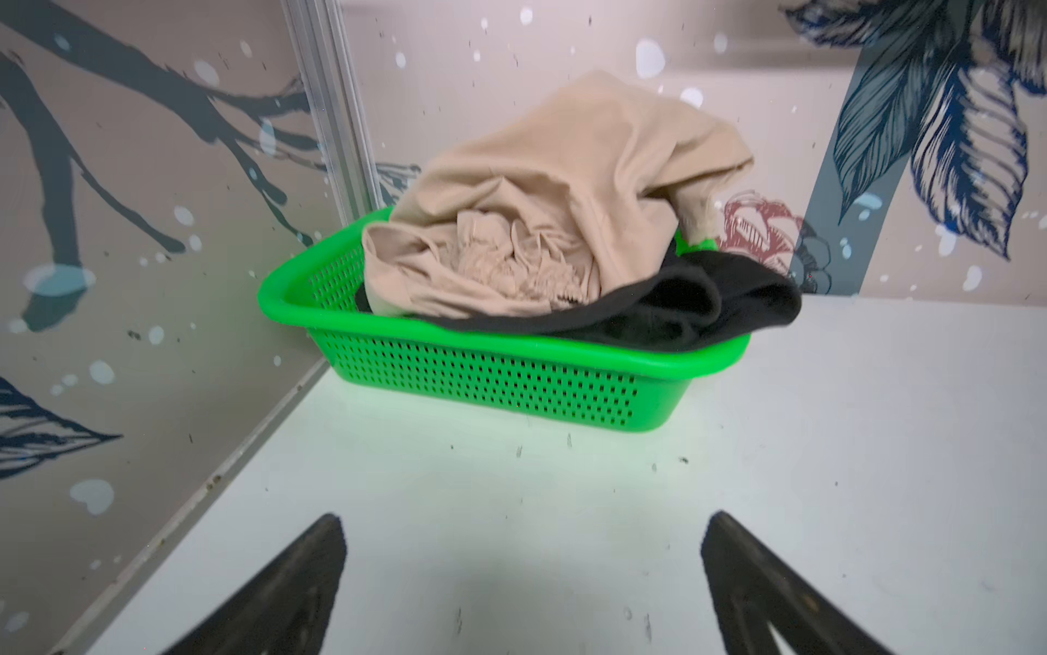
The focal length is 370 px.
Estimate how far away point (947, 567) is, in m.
0.209
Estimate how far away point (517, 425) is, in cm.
30.1
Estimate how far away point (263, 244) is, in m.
0.366
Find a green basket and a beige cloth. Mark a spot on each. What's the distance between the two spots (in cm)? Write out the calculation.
Green basket: at (543, 376), depth ~ 25.9 cm
Beige cloth: at (532, 221), depth ~ 30.5 cm
Difference across the image ~ 11.3 cm
Depth difference = 30.5 - 25.9 = 4.6 cm
Straight-line distance = sqrt(difference across the image**2 + depth difference**2) = sqrt(11.3**2 + 4.6**2) = 12.2 cm
